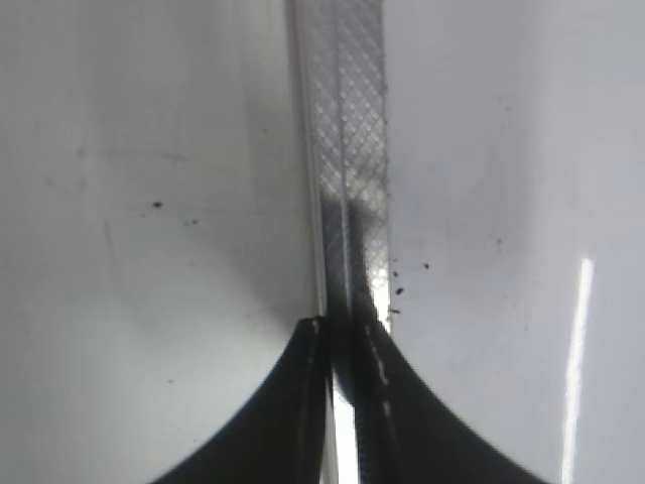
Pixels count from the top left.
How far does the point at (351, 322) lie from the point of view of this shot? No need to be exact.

12 cm

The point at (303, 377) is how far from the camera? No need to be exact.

9 cm

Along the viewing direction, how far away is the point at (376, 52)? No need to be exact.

11 cm

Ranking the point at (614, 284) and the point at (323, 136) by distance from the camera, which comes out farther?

The point at (614, 284)

